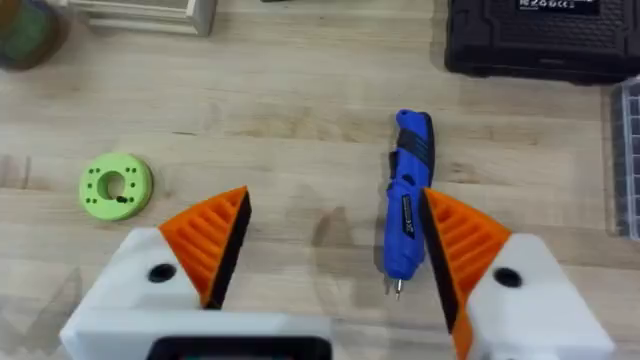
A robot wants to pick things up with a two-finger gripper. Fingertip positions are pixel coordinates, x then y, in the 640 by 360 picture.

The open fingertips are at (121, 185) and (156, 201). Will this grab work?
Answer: Yes

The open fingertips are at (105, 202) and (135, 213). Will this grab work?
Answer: No

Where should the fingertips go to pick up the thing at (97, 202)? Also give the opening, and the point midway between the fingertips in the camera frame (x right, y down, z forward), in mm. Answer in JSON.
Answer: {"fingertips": [[120, 186], [132, 148]], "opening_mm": 52, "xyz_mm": [-264, -11, 487]}

